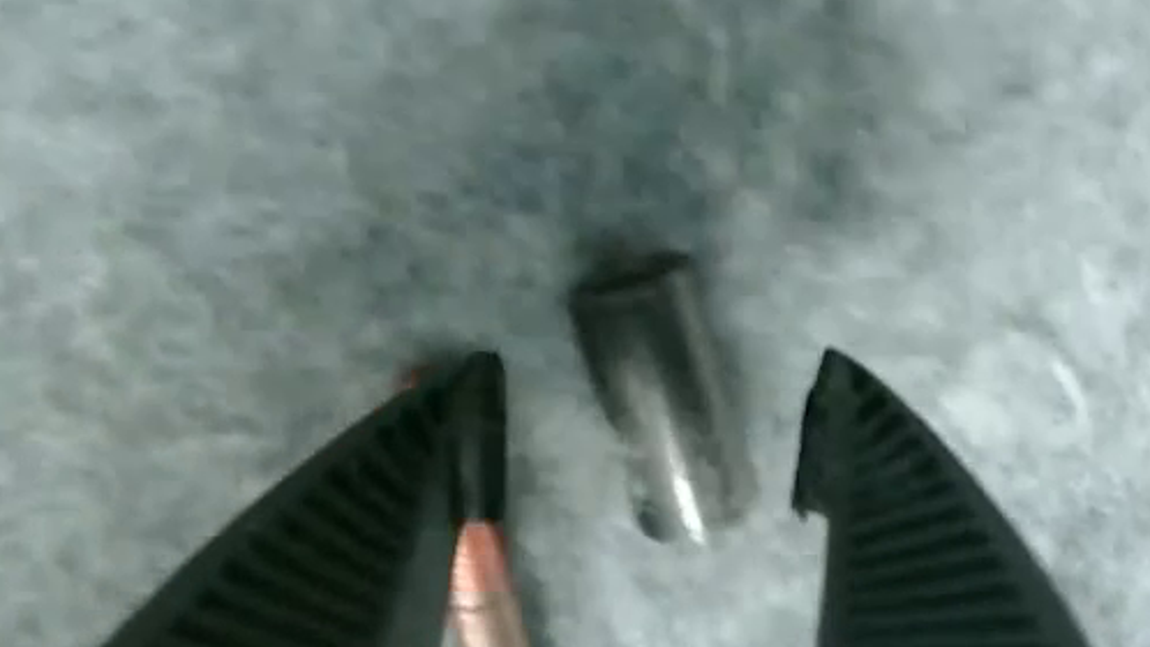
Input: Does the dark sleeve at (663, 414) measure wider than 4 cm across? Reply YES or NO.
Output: NO
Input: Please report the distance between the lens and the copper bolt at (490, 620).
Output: 13.4 cm
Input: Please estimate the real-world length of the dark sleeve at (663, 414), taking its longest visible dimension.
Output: 3.7 cm
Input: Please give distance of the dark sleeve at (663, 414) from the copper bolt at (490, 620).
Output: 3.4 cm
